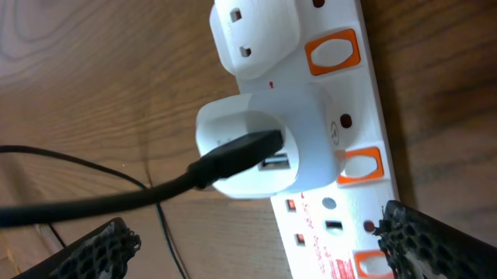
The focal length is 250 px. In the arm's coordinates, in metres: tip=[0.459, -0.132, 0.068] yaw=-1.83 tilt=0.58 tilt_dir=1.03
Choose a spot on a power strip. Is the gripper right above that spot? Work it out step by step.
Power strip: at (328, 216)
Going straight down, the gripper lands at: (311, 166)
Error right in the picture ≈ 0.019 m
Error up in the picture ≈ -0.016 m
Picture right, in the arm's axes = (cos(yaw), sin(yaw)) = (cos(-1.83), sin(-1.83)) = (-0.256, -0.967)
Picture up, in the arm's axes = (-sin(yaw), cos(yaw)) = (0.967, -0.256)
Move = error right × picture right + error up × picture up = 0.019 × (-0.256, -0.967) + (-0.016) × (0.967, -0.256) = (-0.020, -0.014) m
New position = tip + move = (0.459, -0.132) + (-0.020, -0.014) = (0.439, -0.146) m
Distance to move = √((-0.020)² + (-0.014)²) = 0.024 m
Lined up (within 0.02 m)? 0.024 ≥ 0.02, so no
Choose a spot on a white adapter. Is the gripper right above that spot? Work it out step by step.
White adapter: at (249, 56)
Going straight down, the gripper lands at: (311, 166)
Error right in the picture ≈ -0.026 m
Error up in the picture ≈ 0.064 m
Picture right, in the arm's axes = (cos(yaw), sin(yaw)) = (cos(-1.83), sin(-1.83)) = (-0.256, -0.967)
Picture up, in the arm's axes = (-sin(yaw), cos(yaw)) = (0.967, -0.256)
Move = error right × picture right + error up × picture up = -0.026 × (-0.256, -0.967) + 0.064 × (0.967, -0.256) = (0.069, 0.009) m
New position = tip + move = (0.459, -0.132) + (0.069, 0.009) = (0.528, -0.123) m
Distance to move = √(0.069² + 0.009²) = 0.070 m
Lined up (within 0.02 m)? 0.070 ≥ 0.02, so no
